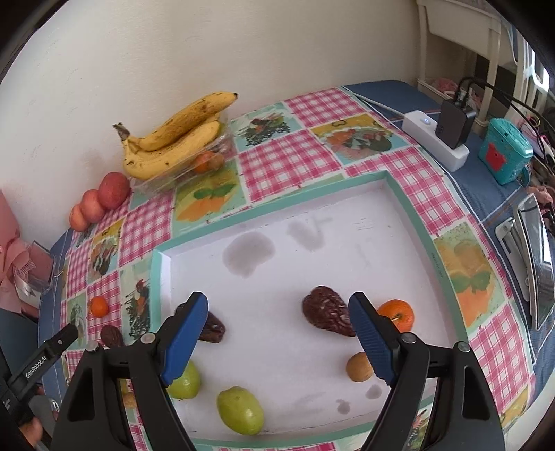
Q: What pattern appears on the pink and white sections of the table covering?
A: A gingham check pattern.
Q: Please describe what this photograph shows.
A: A white tray with a green rim holds several fruits on a patterned table covering, with more fruit lying to its left and dark gripper fingers visible at the bottom.
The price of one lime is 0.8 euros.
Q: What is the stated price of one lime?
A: 0.8 euros.
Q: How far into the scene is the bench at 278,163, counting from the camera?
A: From the look of it, the bench at 278,163 is 27.4 centimeters from the camera.
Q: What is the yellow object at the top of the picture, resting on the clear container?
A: It is a pair of bananas.
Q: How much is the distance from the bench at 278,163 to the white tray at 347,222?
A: Straight-line distance, the bench at 278,163 to the white tray at 347,222: 12.7 centimeters.
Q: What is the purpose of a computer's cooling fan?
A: A cooling fan moves air through the computer to prevent its components from overheating.
